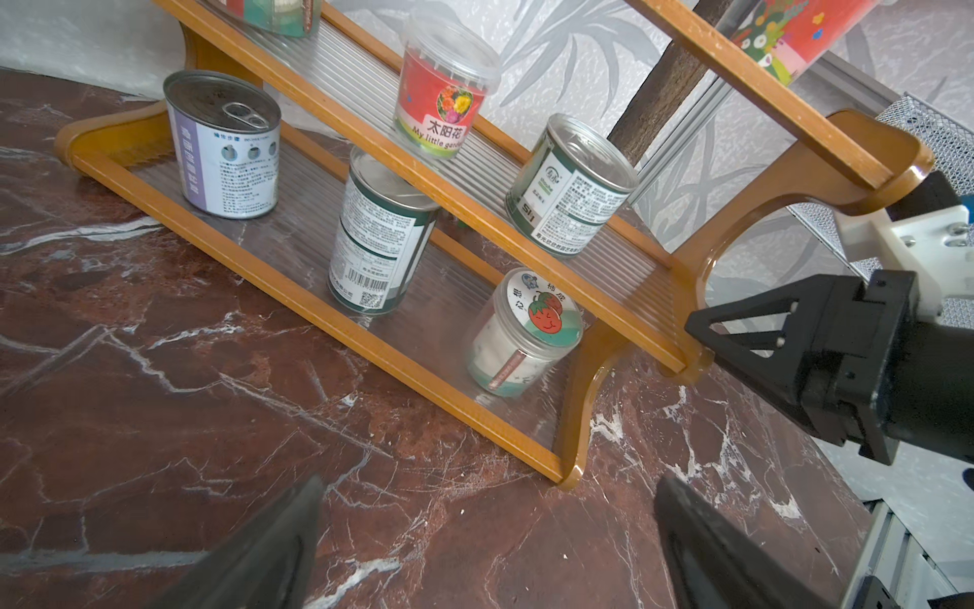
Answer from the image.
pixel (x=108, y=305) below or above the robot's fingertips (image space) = above
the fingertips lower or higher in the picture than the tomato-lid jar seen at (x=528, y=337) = lower
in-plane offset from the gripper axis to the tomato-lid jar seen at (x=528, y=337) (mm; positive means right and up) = [+34, -57]
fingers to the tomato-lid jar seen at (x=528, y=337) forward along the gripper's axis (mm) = 167
